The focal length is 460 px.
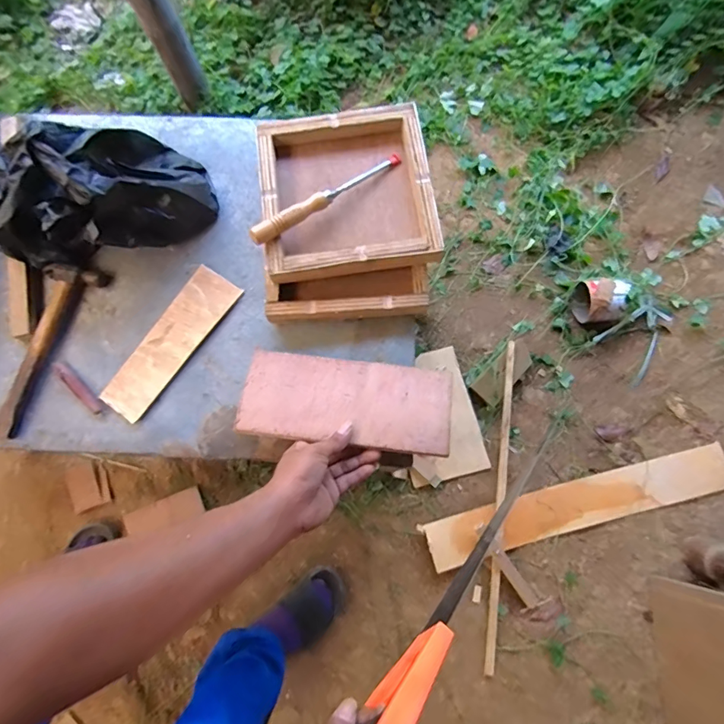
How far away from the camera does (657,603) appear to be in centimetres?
103.4

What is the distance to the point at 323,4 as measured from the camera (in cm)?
144.4

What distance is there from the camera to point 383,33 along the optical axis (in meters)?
1.431

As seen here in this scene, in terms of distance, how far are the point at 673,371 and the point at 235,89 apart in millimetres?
1427

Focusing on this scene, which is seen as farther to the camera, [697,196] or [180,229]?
[697,196]

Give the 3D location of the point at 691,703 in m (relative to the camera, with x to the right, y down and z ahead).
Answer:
(0.688, 0.714, 0.952)

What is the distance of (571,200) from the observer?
1274 millimetres

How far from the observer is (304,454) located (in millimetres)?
502

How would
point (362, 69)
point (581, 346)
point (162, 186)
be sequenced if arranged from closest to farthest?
point (162, 186) → point (581, 346) → point (362, 69)

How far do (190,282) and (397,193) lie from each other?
1.047 feet

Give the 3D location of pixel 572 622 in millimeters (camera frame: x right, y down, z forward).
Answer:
(486, 602, 1051)

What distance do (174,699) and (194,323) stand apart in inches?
38.02

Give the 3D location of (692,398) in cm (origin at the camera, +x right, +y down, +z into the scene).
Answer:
(86.0, 9.5, 118.4)

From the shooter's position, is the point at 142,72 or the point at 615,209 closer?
the point at 615,209

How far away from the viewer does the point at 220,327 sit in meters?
0.639

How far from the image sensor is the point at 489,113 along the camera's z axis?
1.332 meters

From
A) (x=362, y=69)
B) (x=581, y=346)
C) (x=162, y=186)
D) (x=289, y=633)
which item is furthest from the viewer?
(x=362, y=69)

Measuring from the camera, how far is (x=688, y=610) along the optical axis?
972 mm

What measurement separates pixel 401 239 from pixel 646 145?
1.143m

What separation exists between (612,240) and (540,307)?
0.283 meters

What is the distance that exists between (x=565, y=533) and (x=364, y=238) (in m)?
0.902

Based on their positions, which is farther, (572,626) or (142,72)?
(142,72)

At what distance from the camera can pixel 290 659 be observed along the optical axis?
3.368ft
